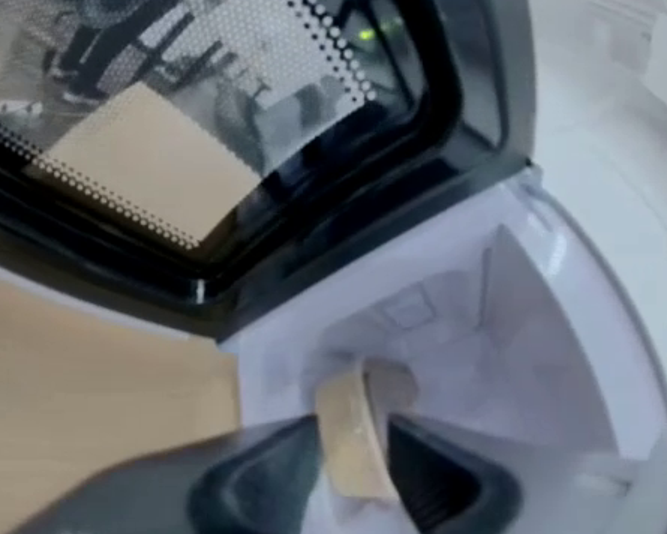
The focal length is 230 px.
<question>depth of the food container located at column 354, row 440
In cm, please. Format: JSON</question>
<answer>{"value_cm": 12.0}</answer>
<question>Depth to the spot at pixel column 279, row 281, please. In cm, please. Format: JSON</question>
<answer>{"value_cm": 12.6}</answer>
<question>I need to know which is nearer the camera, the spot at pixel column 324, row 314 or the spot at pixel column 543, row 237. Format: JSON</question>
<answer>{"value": "spot at pixel column 543, row 237"}</answer>
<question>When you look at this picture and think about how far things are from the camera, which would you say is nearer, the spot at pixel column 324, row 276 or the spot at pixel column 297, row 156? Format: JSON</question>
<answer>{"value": "spot at pixel column 297, row 156"}</answer>
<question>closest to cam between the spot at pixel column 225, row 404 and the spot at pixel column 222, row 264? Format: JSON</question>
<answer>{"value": "spot at pixel column 222, row 264"}</answer>
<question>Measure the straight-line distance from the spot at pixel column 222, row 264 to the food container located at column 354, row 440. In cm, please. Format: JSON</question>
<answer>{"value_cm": 13.6}</answer>
